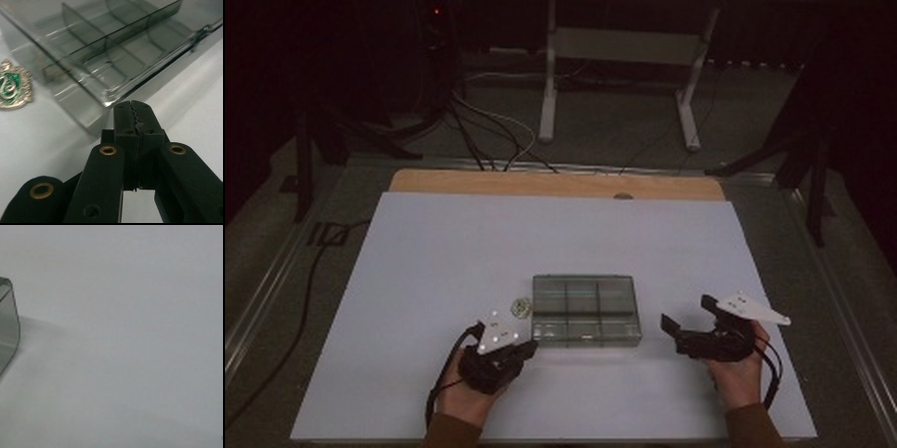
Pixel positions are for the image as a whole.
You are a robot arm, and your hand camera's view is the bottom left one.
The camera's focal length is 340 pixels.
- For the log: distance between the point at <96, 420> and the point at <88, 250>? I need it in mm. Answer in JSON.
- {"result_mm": 168}
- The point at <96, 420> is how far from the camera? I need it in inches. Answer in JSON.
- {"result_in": 7.0}
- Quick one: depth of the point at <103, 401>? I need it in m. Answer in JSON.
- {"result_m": 0.187}
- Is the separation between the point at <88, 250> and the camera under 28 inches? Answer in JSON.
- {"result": true}
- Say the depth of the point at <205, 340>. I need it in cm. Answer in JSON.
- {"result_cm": 22.3}
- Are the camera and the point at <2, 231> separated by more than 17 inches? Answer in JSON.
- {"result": false}
